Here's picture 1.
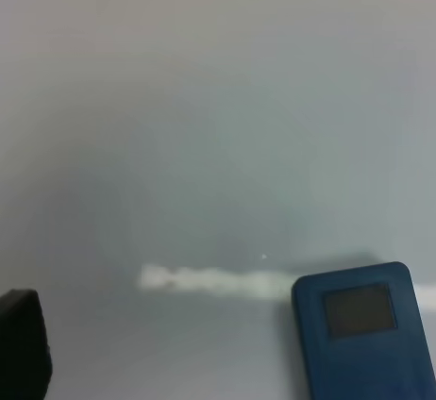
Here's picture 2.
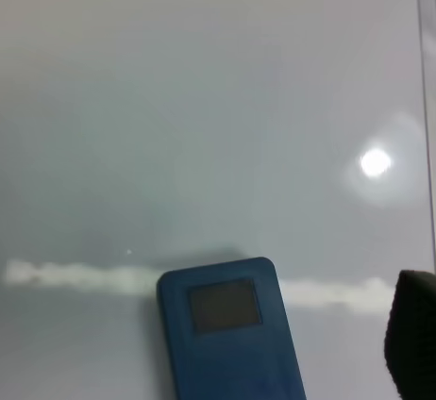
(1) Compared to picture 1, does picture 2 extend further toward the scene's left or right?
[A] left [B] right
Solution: B
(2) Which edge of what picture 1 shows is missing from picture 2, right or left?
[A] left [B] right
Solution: A
